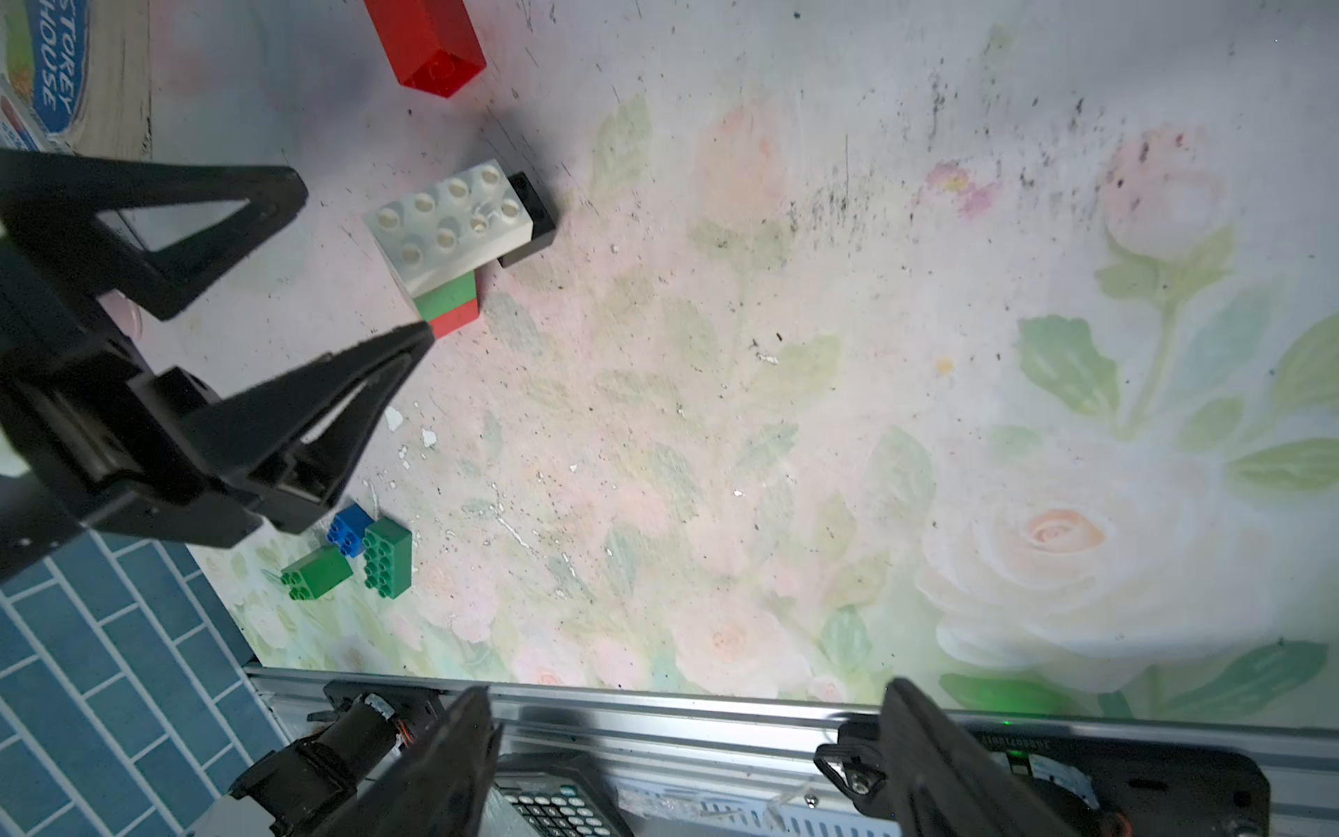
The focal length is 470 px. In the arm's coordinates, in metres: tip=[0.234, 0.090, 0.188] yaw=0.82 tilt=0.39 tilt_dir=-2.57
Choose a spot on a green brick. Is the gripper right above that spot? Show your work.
Green brick: at (388, 542)
Going straight down, the gripper lands at: (803, 412)
Gap right in the picture: about -0.332 m
Gap up in the picture: about -0.146 m
Picture right, in the arm's axes = (cos(yaw), sin(yaw)) = (cos(0.82), sin(0.82)) = (0.682, 0.731)
Picture up, in the arm's axes = (-sin(yaw), cos(yaw)) = (-0.731, 0.682)
Move = gap right * picture right + gap up * picture up = -0.332 * (0.682, 0.731) + (-0.146) * (-0.731, 0.682) = (-0.120, -0.342) m
Target = tip + move = (0.234, 0.090) + (-0.120, -0.342) = (0.114, -0.252) m
Distance to move = sqrt((-0.120)^2 + (-0.342)^2) = 0.362 m
Lined up (within 0.02 m)? 0.362 >= 0.02, so no
